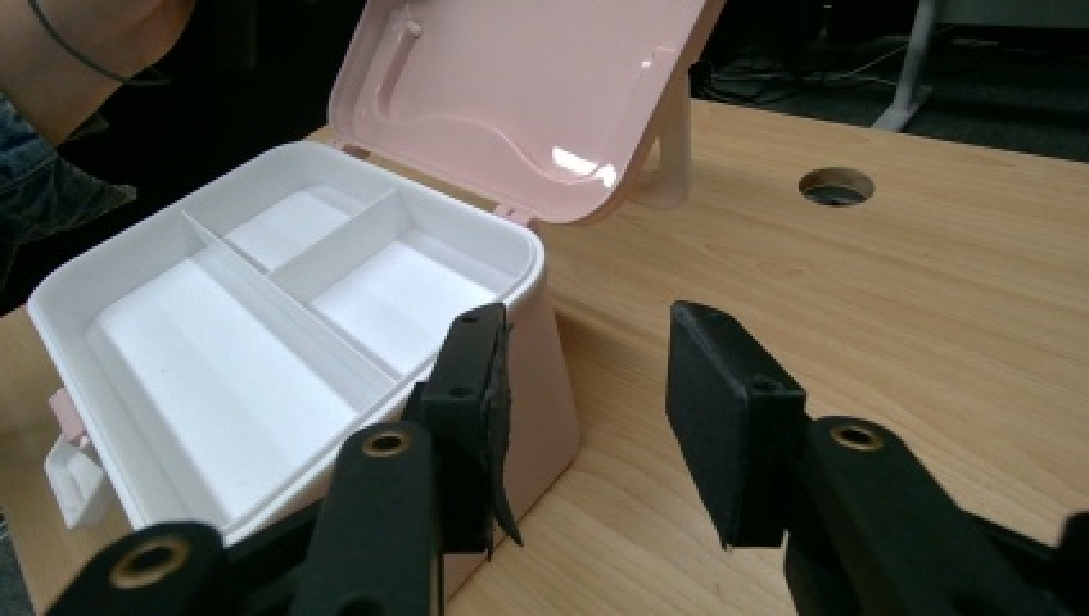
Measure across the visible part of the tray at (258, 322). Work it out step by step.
True span ≈ 15.8 cm
Opposite edges: (94, 434), (489, 215)
Apparent span = √((489 − 94)² + (434 − 215)²) = 452 px
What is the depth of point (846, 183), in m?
0.41
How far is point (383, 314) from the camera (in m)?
0.24
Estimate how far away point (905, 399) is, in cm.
27.9
